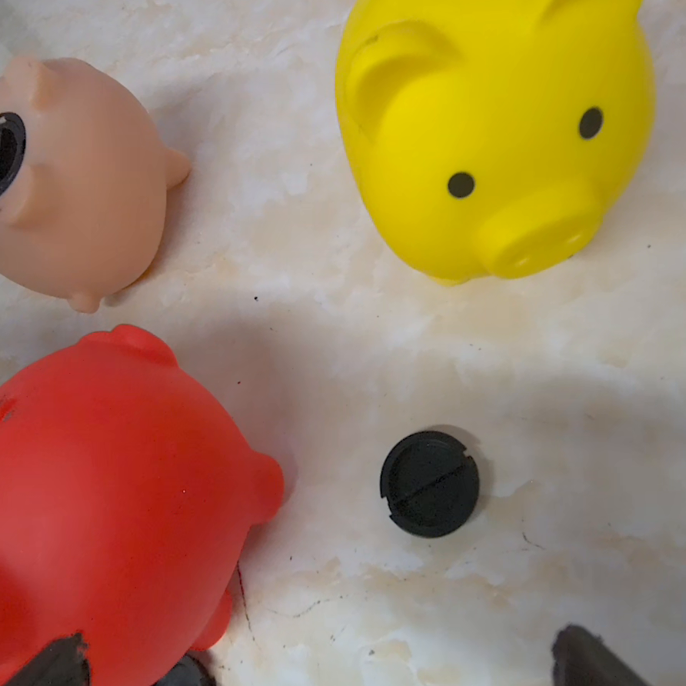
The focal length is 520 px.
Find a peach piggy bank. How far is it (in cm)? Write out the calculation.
Pixel: (52, 202)
Edges: (1, 273), (101, 72)
Apparent size = sqrt((101 - 1)**2 + (273 - 72)**2) = 225 px
Actual size ~ 10.8 cm
Distance from the camera = focal length * actual size / apparent size = 520 * 10.8 / 225 = 25.0 cm
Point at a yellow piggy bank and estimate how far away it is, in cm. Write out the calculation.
Pixel: (493, 58)
Edges: (337, 104), (653, 104)
Apparent size = 653 - 337 = 316 px
Actual size ~ 9.4 cm
Distance from the camera = focal length * actual size / apparent size = 520 * 9.4 / 316 = 15.5 cm
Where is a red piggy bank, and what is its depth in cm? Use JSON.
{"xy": [98, 494], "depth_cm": 14.8}
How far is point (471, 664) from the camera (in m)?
0.176
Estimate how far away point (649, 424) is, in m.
0.179
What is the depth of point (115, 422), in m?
0.155
